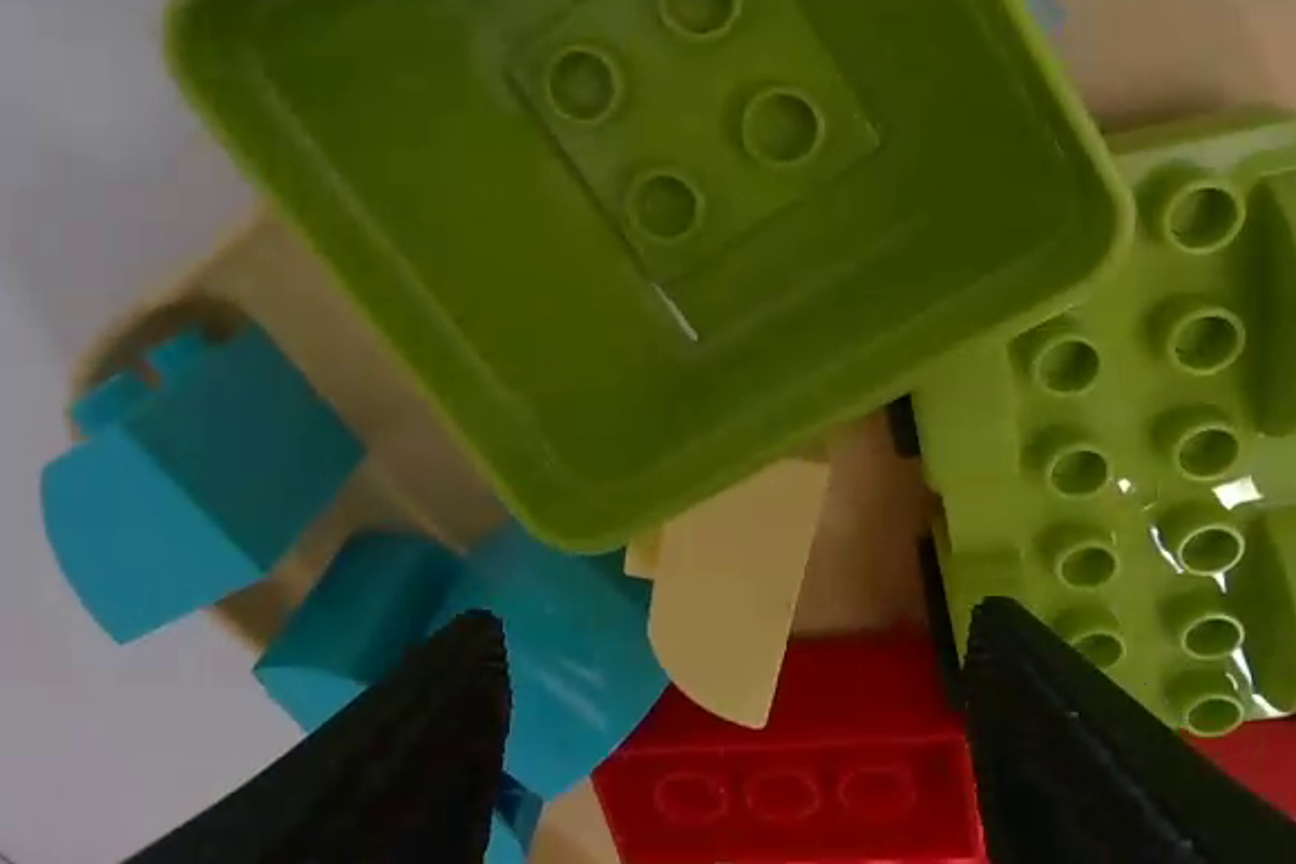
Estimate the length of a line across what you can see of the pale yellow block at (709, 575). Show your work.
True span: about 2.0 cm
Endpoints: (658, 562), (796, 598)
Span in the image = sqrt((796 - 658)^2 + (598 - 562)^2) = 143 px
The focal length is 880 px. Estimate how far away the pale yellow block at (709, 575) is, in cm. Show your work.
Depth = focal length * true span / span in the image = 880 * 2.0 / 143 = 12.3 cm
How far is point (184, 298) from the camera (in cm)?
14.6
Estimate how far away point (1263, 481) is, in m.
0.120
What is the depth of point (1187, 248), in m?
0.106
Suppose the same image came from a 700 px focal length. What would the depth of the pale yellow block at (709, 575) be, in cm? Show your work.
Depth = focal length * true span / span in the image = 700 * 2.0 / 143 = 9.8 cm
